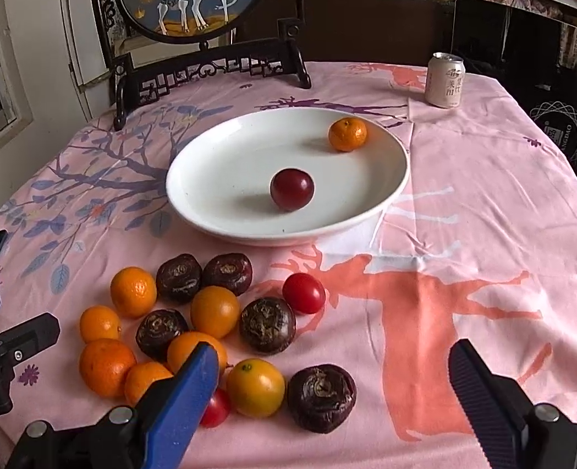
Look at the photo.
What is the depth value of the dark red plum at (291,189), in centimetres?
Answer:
30.6 centimetres
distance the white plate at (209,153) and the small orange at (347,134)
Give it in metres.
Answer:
0.167 metres
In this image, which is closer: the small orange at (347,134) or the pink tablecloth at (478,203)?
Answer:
the pink tablecloth
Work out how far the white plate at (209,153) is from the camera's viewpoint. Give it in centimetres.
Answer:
39.9 centimetres
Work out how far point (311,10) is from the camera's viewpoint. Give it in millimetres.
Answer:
1090 millimetres
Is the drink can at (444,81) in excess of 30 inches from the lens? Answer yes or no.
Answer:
no
